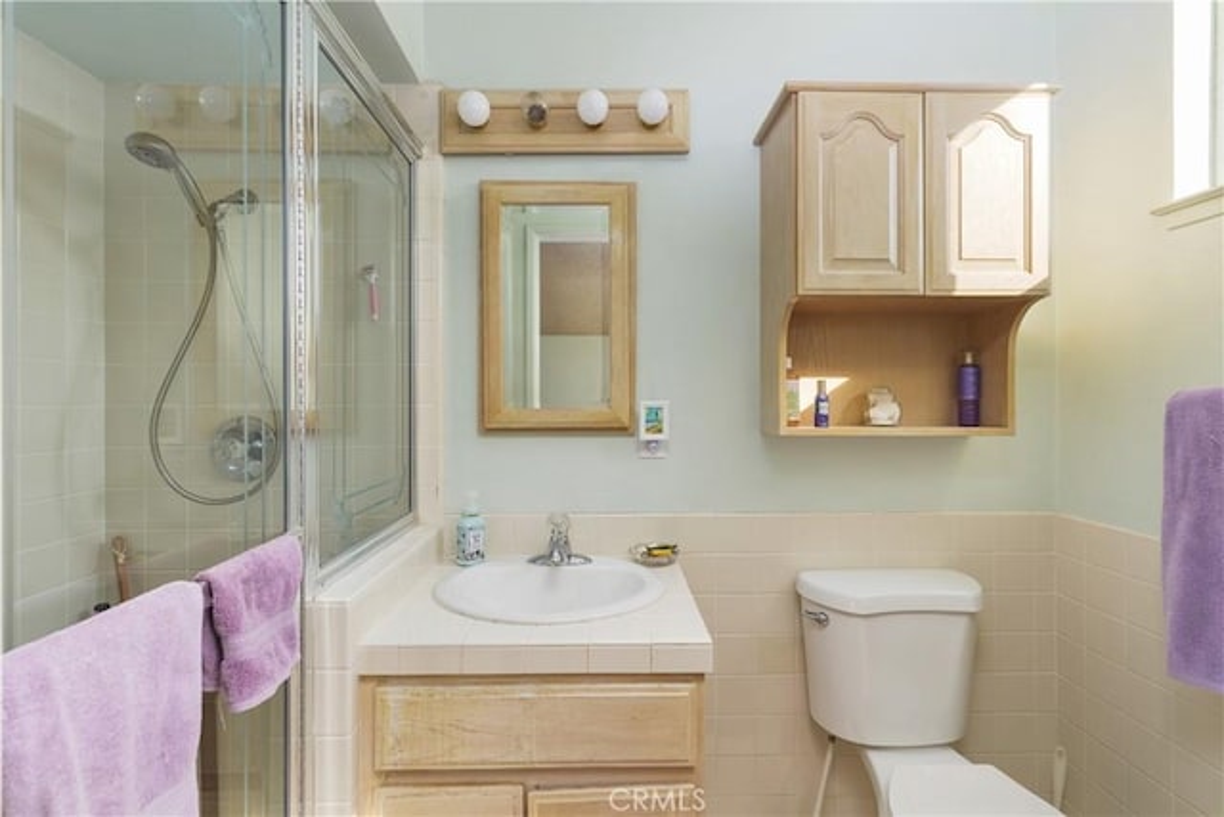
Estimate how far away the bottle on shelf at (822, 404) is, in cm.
167.4
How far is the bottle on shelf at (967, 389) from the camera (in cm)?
171.0
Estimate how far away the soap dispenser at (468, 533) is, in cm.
168.5
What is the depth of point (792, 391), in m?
1.70
